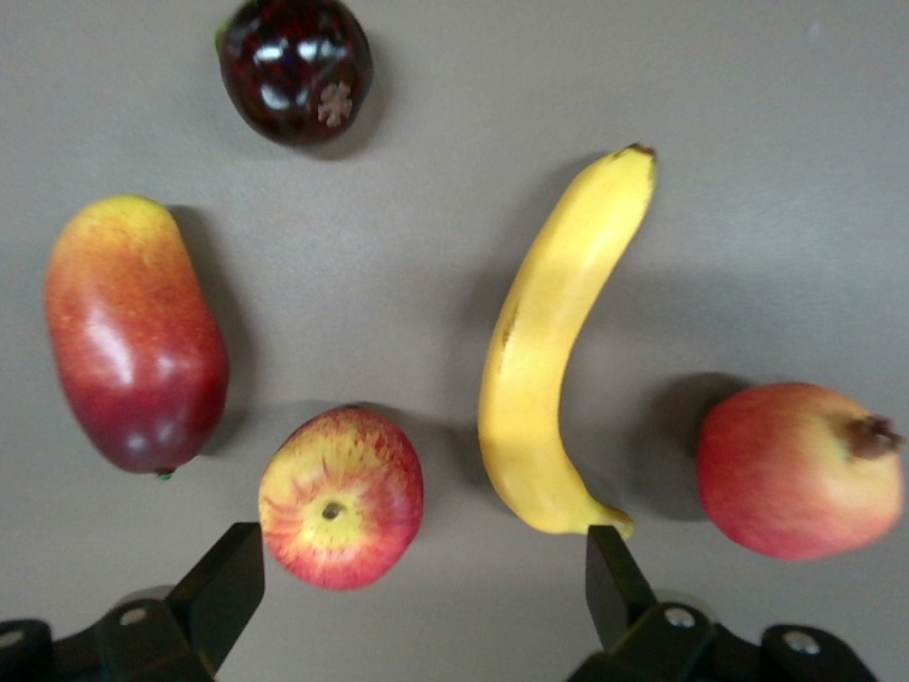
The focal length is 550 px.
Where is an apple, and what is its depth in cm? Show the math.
Pixel: (341, 498)
Edges: (291, 571), (396, 424)
Span in the image = √((396 − 291)² + (571 − 424)²) = 181 px
True span ≈ 7.5 cm
Distance from the camera = focal length × true span ÷ span in the image = 550 × 7.5 ÷ 181 = 22.8 cm
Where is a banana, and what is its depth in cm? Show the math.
Pixel: (547, 355)
Edges: (551, 533), (575, 176)
Span in the image = √((575 − 551)² + (533 − 176)²) = 358 px
True span ≈ 16.6 cm
Distance from the camera = focal length × true span ÷ span in the image = 550 × 16.6 ÷ 358 = 25.5 cm
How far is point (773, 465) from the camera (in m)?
0.22
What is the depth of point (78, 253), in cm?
21.9
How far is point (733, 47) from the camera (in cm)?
25.7
